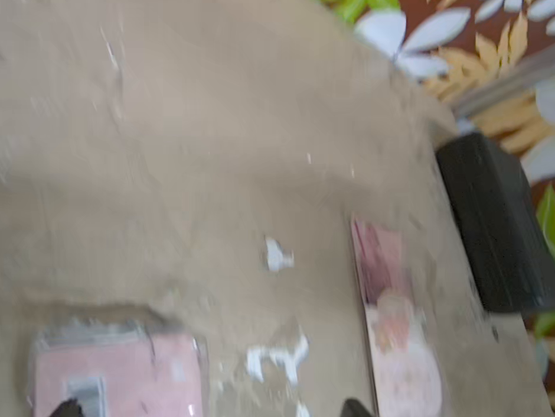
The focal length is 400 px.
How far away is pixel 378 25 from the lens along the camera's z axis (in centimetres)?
63.1

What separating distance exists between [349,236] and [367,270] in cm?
3.2

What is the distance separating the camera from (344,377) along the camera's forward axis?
0.31m

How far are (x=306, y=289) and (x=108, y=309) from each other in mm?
159

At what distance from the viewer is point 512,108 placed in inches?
32.18

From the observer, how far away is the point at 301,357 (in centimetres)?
27.9

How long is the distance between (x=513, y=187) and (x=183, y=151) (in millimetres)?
528

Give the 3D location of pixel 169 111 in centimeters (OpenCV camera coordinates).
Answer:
(-7.4, -6.1, 25.8)

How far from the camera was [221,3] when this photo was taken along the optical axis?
0.35 meters

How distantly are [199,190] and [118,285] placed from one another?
84 millimetres

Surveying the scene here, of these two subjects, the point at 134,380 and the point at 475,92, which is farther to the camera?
the point at 475,92

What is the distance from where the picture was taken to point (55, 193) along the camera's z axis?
7.20 inches

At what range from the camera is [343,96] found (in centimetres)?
46.8

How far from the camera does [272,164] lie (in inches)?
12.83

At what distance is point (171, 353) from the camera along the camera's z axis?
204 mm

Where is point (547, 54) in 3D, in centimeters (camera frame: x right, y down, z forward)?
(45.5, -24.9, 76.1)

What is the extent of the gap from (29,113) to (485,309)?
1.867 feet

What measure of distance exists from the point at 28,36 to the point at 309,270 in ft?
0.79

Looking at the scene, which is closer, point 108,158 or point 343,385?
point 108,158

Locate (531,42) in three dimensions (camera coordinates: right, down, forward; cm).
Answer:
(41.6, -26.1, 73.7)

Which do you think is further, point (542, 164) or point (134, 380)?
point (542, 164)

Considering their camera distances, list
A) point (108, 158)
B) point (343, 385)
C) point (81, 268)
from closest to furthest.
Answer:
point (81, 268) → point (108, 158) → point (343, 385)

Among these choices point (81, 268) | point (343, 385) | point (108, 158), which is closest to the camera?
point (81, 268)
